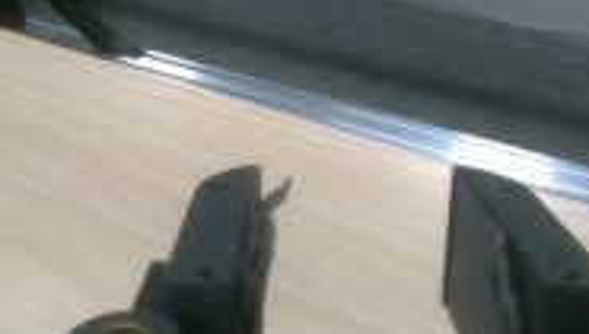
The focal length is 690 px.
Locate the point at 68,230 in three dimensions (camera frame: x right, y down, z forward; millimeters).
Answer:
(-127, 36, 387)

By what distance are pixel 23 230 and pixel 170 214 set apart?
83mm

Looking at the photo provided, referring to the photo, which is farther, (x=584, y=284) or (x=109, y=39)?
(x=109, y=39)

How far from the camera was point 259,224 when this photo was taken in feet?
0.298

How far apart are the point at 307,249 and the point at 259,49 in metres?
1.163

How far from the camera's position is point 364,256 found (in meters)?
0.365

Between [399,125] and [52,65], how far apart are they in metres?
0.886

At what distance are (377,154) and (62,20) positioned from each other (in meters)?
1.289

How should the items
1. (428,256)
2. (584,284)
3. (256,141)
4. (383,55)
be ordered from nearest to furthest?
1. (584,284)
2. (428,256)
3. (256,141)
4. (383,55)

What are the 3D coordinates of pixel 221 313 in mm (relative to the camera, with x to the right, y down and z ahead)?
(-8, 15, 73)

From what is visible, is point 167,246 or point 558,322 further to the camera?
point 167,246

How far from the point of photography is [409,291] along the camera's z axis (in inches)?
13.72

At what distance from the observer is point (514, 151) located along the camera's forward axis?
4.039 feet

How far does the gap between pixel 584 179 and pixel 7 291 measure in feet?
3.428

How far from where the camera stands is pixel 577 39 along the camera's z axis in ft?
4.733

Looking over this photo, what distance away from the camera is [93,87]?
47.4 cm

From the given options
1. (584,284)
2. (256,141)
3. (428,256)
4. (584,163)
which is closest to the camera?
(584,284)

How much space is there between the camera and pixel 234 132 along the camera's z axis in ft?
1.428

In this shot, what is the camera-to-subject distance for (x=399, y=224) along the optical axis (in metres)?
0.378

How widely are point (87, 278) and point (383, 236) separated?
0.522 feet

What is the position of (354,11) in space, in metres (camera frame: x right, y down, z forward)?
(0.135, -0.349, 1.556)

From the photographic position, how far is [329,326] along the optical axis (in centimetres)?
33.8

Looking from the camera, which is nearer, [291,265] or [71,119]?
[291,265]
